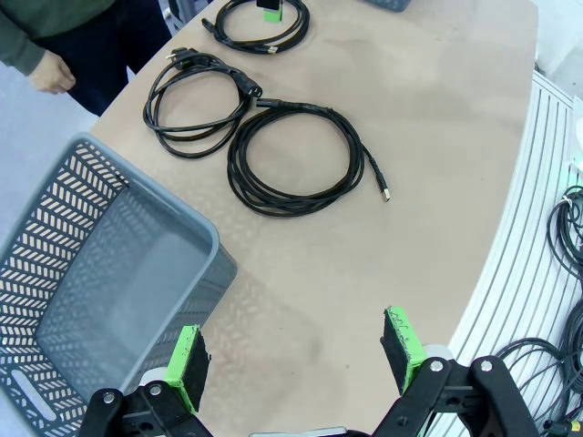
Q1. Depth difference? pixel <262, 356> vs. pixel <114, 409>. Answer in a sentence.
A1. The offset in depth of pixel <262, 356> relative to pixel <114, 409> is 27.3 centimeters.

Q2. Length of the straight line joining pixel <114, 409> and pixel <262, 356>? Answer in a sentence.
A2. The Euclidean distance from pixel <114, 409> to pixel <262, 356> measures 29.0 centimeters.

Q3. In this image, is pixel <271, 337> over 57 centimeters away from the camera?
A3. no

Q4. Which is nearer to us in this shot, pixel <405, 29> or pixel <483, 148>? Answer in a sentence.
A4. In this photo, of pixel <405, 29> and pixel <483, 148>, the one closer to the camera is pixel <483, 148>.

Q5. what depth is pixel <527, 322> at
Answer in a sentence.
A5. The range from the camera to pixel <527, 322> is 47.2 centimeters.

